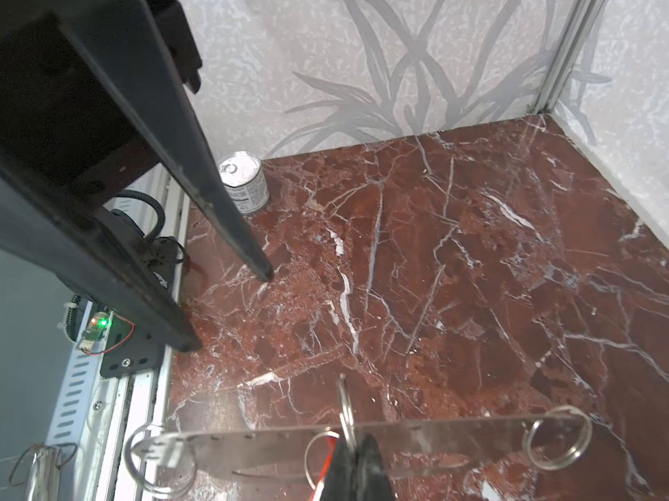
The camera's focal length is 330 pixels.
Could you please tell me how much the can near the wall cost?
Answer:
I'm sorry, but the can's price can't be told from this photo.
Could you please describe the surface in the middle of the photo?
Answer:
It is a glossy, dark reddish-brown surface with pale, marble-like veins.
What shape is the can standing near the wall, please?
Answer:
The can is cylindrical.
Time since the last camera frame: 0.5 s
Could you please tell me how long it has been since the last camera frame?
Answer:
0.5 s
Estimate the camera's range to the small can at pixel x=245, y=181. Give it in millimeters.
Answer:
~519 mm.
